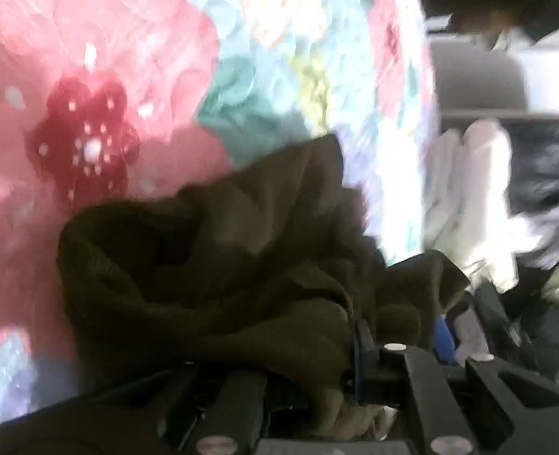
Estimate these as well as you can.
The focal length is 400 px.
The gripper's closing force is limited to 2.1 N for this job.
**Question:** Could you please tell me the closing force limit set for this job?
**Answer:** 2.1 N

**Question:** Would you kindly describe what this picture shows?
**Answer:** A close, slightly blurry view shows crumpled dark brown fabric at the gripper's jaws, over a colourful floral-patterned cloth, with some pale and grey items in the background.

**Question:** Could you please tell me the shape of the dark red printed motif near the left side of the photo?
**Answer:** It is shaped like a flower with rounded petals.

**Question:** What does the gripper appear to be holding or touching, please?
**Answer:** Dark brown fabric

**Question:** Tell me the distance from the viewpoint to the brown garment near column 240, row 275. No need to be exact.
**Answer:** 13 centimeters.

